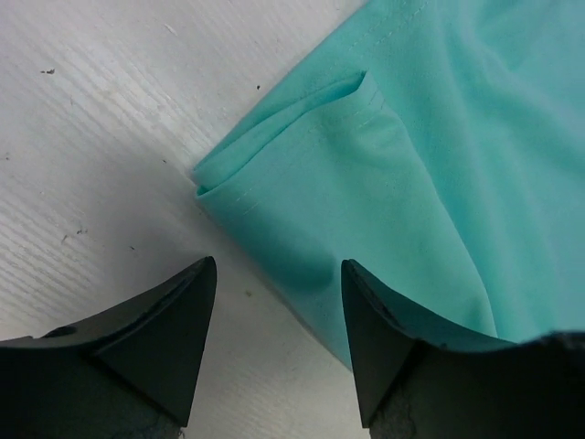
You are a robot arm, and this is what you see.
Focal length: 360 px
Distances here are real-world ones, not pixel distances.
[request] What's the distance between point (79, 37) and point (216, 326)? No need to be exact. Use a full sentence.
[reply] The estimated distance from point (216, 326) to point (79, 37) is 12 centimeters.
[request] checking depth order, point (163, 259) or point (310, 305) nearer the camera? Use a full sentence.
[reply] Between point (163, 259) and point (310, 305), the lens is nearest to point (163, 259).
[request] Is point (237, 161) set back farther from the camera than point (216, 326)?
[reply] No
